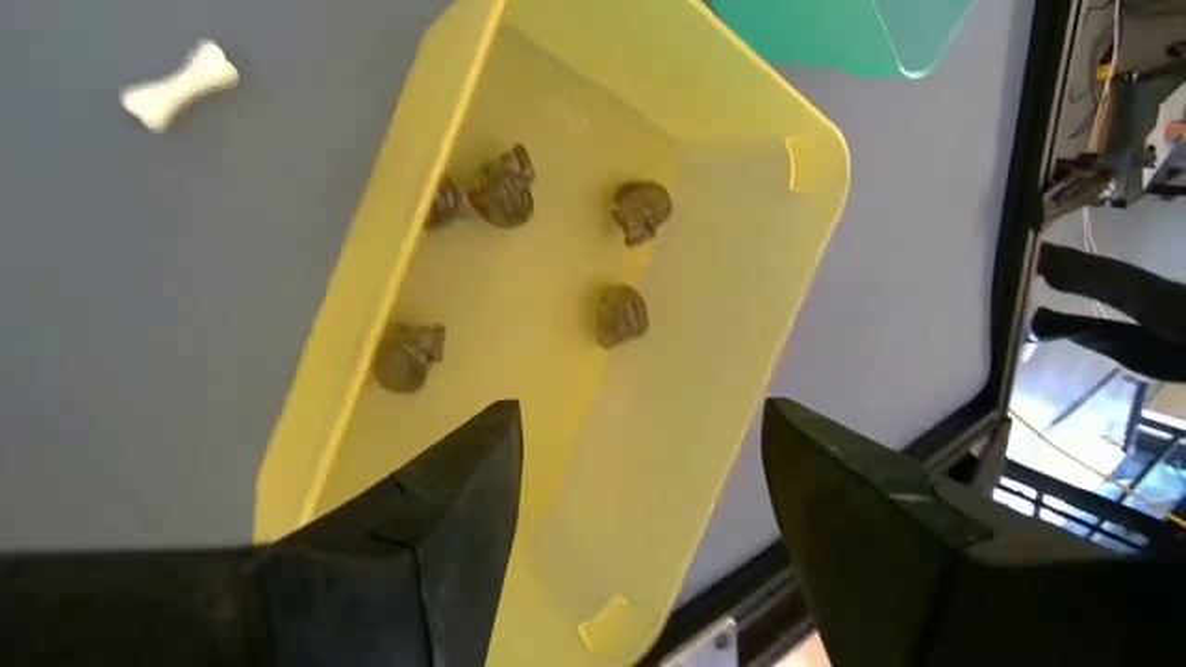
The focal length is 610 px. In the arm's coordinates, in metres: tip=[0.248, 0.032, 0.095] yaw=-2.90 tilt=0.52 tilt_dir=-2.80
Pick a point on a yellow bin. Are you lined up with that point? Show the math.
Yellow bin: at (742, 334)
Spot straight below the gripper: (462, 302)
Gap right in the image ≈ 0.079 m
Gap up in the image ≈ -0.010 m
Image right, in the arm's axes = (cos(yaw), sin(yaw)) = (cos(-2.90), sin(-2.90)) = (-0.971, -0.239)
Image up, in the arm's axes = (-sin(yaw), cos(yaw)) = (0.239, -0.971)
Move = gap right × image right + gap up × image up = 0.079 × (-0.971, -0.239) + (-0.010) × (0.239, -0.971) = (-0.079, -0.009) m
Goal = tip + move = (0.248, 0.032) + (-0.079, -0.009) = (0.169, 0.023) m
Distance to move = √((-0.079)² + (-0.009)²) = 0.080 m
Lined up (within 0.02 m)? 0.080 ≥ 0.02, so no
